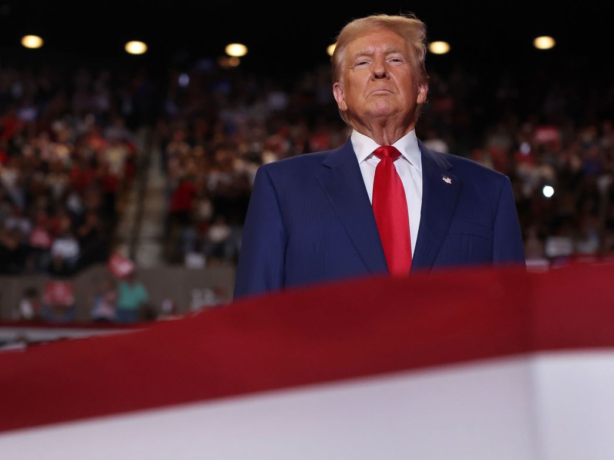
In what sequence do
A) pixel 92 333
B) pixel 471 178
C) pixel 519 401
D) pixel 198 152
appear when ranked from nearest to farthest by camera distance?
pixel 519 401 → pixel 471 178 → pixel 92 333 → pixel 198 152

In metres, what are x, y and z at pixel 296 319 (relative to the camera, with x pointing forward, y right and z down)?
(1.17, -0.01, 0.10)

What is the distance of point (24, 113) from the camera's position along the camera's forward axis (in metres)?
17.9

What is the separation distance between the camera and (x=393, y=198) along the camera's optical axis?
2.23 meters

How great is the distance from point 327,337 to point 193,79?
63.8ft

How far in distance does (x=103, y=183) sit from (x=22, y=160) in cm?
136

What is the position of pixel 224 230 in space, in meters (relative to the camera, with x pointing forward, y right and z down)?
(13.42, -1.06, 0.01)

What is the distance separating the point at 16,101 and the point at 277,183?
17371 millimetres

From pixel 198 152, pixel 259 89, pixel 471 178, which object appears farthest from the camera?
pixel 259 89

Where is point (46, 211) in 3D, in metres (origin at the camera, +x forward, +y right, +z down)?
(13.77, -3.43, -0.24)

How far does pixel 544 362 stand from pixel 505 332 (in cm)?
5

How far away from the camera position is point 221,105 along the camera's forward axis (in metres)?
18.9

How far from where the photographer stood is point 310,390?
118 cm

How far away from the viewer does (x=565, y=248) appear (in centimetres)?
1167

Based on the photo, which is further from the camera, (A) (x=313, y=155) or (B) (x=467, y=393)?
(A) (x=313, y=155)

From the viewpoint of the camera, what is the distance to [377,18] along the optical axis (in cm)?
236

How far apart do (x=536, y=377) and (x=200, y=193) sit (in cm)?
1316

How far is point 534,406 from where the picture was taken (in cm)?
110

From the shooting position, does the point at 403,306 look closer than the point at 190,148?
Yes

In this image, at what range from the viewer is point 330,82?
1981cm

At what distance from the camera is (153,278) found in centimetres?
1261

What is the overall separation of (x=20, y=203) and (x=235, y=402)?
13405 mm

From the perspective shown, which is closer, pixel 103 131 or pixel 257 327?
pixel 257 327
